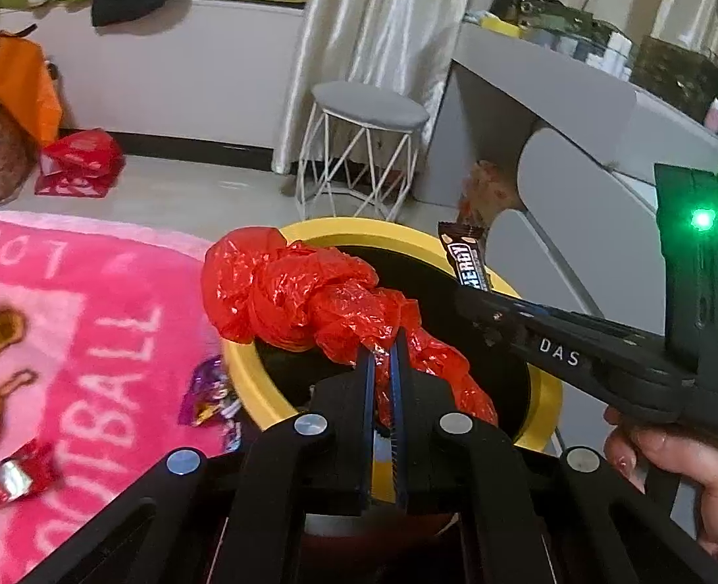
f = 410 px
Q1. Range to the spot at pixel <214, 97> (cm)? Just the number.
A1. 131.3

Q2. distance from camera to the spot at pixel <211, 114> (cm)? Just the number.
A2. 135.9

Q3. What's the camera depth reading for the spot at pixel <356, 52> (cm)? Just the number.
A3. 116.5

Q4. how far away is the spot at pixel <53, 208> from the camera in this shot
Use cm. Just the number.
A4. 108.2

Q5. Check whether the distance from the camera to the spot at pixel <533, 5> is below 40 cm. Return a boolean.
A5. False

